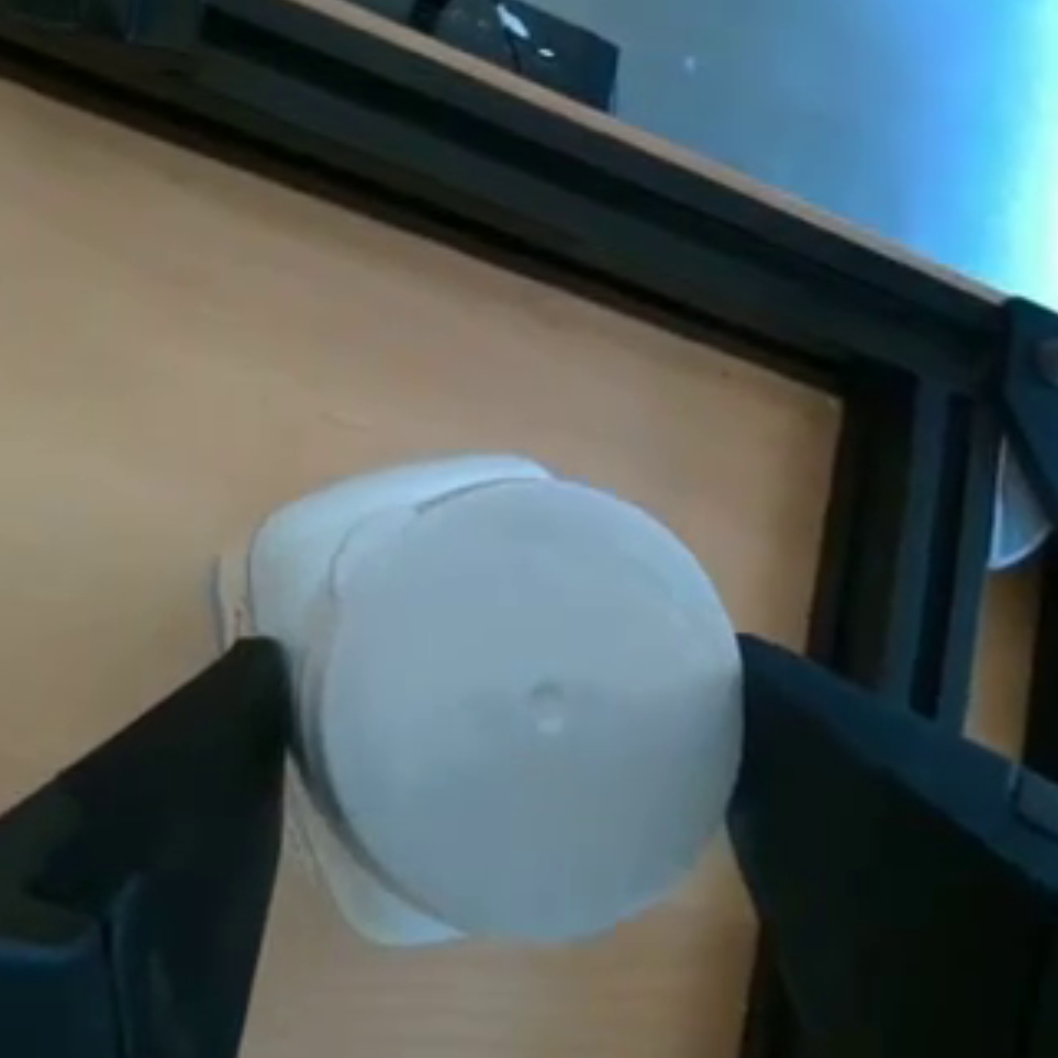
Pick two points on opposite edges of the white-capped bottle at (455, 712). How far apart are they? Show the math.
Physical size ≈ 4.3 cm
Endpoints: (299, 774), (722, 607)
Apparent size = √((722 - 299)² + (774 - 607)²) = 455 px
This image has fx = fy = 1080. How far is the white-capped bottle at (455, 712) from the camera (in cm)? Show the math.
Distance from the camera = focal length · physical size / apparent size = 1080 · 4.3 / 455 = 10.2 cm
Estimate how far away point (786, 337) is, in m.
0.194
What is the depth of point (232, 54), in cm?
16.0
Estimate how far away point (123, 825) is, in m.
0.067
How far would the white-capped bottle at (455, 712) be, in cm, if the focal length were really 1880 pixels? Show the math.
Distance from the camera = focal length · physical size / apparent size = 1880 · 4.3 / 455 = 17.8 cm
